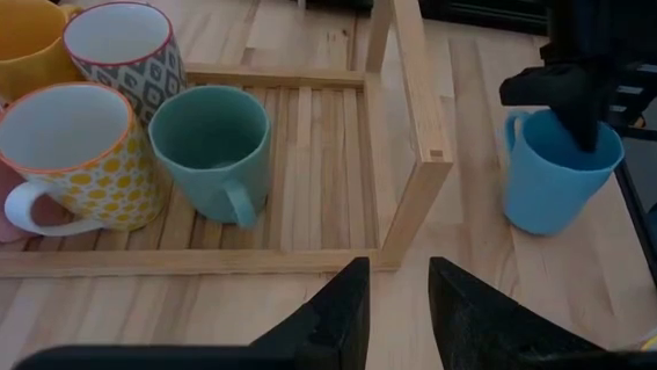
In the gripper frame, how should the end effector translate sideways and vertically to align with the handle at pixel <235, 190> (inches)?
Left by 4.4 inches / down by 1.0 inches

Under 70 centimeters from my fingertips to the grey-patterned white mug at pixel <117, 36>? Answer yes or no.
Yes

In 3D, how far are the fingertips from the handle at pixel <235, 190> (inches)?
8.2 inches

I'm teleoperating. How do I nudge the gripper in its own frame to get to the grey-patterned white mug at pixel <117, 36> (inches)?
Left by 9.0 inches / up by 3.5 inches / forward by 9.9 inches

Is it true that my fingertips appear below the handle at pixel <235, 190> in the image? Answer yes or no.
Yes

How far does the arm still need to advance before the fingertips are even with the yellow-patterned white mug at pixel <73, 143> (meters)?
0.178 meters

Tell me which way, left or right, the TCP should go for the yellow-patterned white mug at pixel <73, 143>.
Left

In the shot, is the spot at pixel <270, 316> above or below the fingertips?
Below

